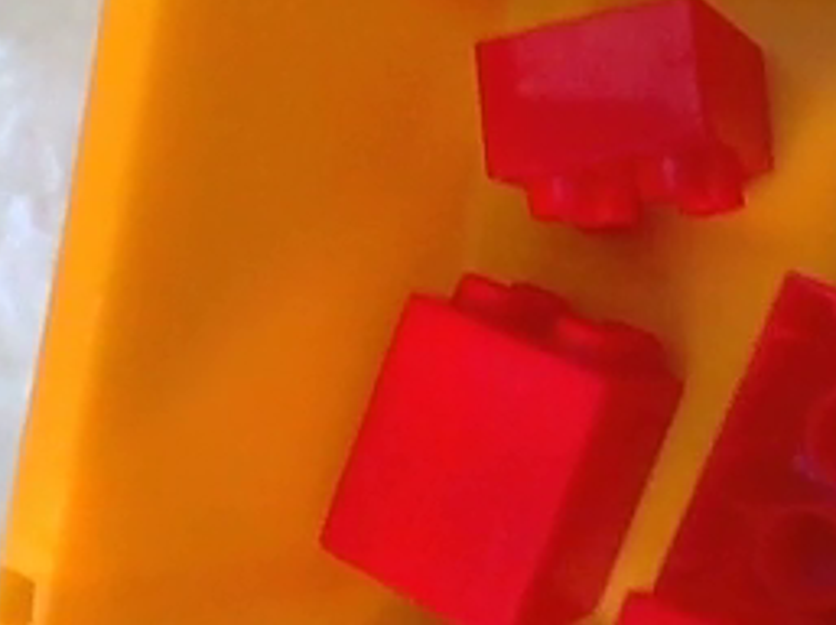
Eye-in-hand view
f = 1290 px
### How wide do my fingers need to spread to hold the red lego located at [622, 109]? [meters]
about 0.041 m

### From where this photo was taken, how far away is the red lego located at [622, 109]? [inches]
about 6.5 in

